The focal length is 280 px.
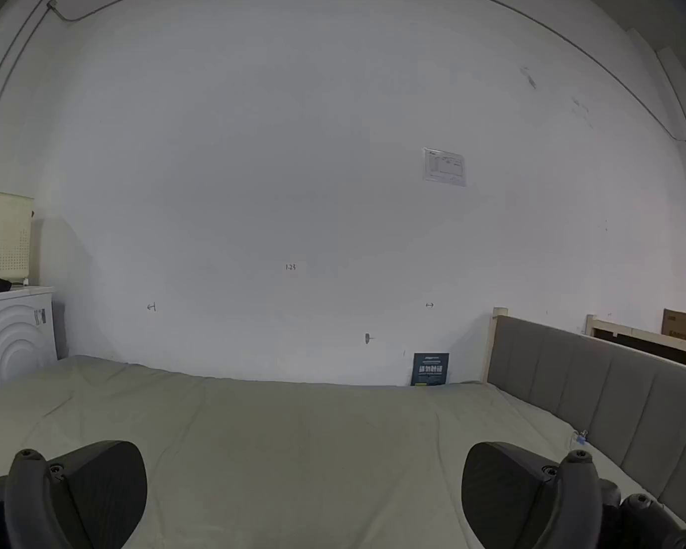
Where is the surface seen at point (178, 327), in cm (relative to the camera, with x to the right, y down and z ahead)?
(-71.0, 21.8, 107.1)

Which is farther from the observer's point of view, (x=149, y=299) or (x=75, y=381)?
(x=149, y=299)

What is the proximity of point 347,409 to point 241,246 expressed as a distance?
0.733 m

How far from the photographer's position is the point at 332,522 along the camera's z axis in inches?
13.85

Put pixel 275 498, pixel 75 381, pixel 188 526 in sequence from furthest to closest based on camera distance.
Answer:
pixel 75 381, pixel 275 498, pixel 188 526

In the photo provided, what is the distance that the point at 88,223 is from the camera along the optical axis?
1025mm

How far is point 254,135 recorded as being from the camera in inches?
42.34

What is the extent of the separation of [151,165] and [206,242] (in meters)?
0.487

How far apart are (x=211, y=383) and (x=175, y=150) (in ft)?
3.333

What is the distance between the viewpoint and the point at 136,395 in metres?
0.670

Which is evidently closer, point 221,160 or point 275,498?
point 275,498

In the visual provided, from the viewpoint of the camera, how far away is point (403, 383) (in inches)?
42.92

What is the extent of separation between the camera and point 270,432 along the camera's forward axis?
62.7cm

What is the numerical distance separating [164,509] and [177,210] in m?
1.105

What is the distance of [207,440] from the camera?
0.540 metres

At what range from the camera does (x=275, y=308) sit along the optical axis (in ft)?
3.602

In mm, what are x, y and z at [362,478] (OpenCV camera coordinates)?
(53, 417, 483)

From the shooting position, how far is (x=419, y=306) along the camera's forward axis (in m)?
1.100

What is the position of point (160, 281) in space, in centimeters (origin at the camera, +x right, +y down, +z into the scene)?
(-79.5, 1.0, 106.3)

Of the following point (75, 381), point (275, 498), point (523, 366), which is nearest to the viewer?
point (275, 498)

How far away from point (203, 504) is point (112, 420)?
407mm

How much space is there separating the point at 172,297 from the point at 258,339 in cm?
42.5
